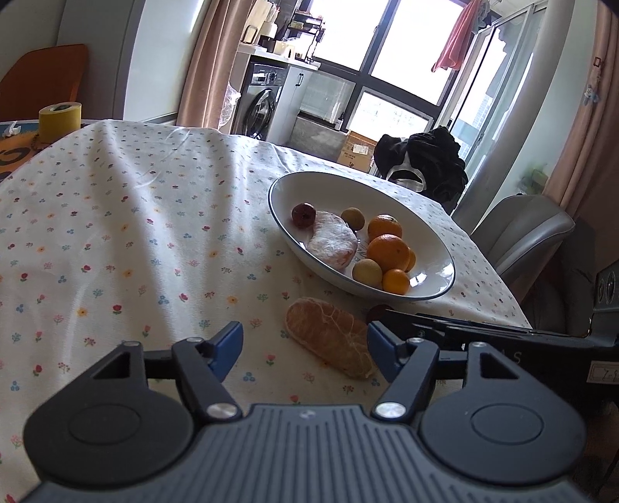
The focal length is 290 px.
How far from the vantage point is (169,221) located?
0.25m

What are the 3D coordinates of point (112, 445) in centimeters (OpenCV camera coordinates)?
(-4.1, 3.9, 4.0)

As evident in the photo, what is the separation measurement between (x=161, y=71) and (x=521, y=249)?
1431 millimetres

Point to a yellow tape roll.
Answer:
(60, 120)

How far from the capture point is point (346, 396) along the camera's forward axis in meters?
0.17

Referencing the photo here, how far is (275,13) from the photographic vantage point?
6.260ft

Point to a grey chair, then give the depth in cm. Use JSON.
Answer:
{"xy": [522, 232], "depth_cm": 92.9}

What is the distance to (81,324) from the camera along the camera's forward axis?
140mm

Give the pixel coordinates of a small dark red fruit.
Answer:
(378, 311)

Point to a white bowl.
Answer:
[433, 288]

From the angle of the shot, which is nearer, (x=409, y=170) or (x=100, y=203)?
(x=100, y=203)

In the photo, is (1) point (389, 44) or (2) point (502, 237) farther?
(1) point (389, 44)

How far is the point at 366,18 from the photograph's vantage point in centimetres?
201.4

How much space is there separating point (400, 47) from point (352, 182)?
266.8 centimetres

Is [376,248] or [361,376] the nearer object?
[361,376]

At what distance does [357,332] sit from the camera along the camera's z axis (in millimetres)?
192

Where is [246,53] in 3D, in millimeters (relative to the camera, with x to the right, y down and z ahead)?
(-325, -1115, 1254)

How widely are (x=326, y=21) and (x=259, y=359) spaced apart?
10.210 ft

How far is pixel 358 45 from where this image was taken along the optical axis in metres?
2.21

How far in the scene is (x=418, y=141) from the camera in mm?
1152

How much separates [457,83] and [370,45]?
895 millimetres
